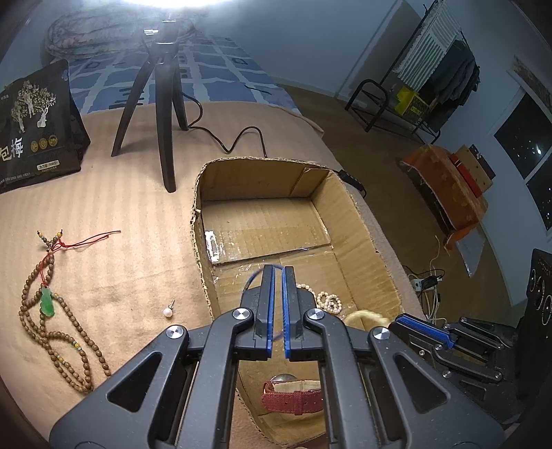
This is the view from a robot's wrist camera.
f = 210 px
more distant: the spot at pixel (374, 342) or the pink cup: no pink cup in this image
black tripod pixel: (166, 103)
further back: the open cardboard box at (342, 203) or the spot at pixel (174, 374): the open cardboard box at (342, 203)
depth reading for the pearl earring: 0.163 metres
